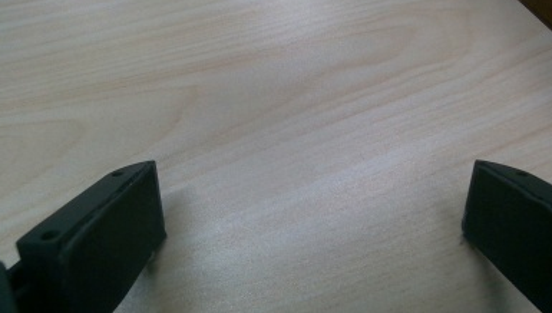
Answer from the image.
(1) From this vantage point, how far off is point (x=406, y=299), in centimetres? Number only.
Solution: 9.0
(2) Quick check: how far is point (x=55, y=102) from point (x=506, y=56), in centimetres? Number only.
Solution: 18.6
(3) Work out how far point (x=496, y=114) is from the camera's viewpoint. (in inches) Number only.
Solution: 4.6
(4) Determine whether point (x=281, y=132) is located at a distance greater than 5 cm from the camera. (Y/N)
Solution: Y
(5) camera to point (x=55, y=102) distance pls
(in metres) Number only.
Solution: 0.122
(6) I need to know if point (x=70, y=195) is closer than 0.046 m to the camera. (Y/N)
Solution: N
